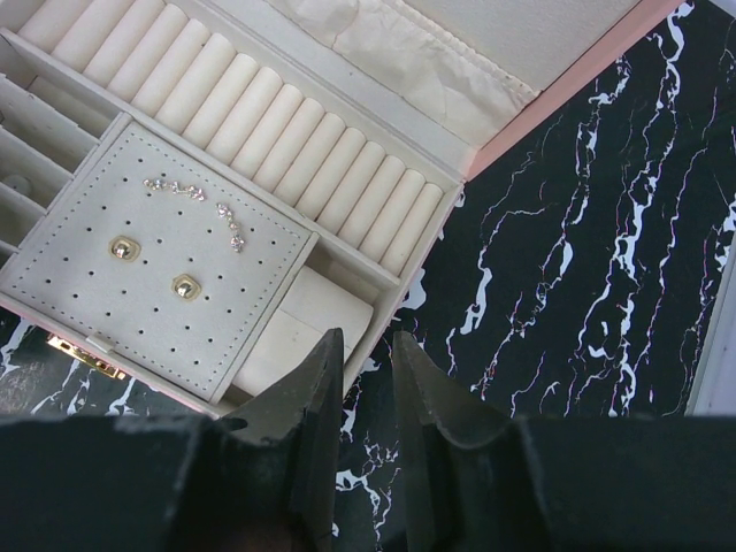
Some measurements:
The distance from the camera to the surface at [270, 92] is 24 centimetres.
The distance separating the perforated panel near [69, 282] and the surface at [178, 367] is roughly 6 centimetres.
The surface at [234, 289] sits 22 centimetres from the camera.
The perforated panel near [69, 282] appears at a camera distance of 20 centimetres.
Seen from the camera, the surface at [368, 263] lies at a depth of 24 centimetres.
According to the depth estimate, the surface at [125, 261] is 21 centimetres from the camera.
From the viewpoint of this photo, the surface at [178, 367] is 21 centimetres away.
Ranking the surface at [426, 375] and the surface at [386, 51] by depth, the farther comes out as the surface at [386, 51].
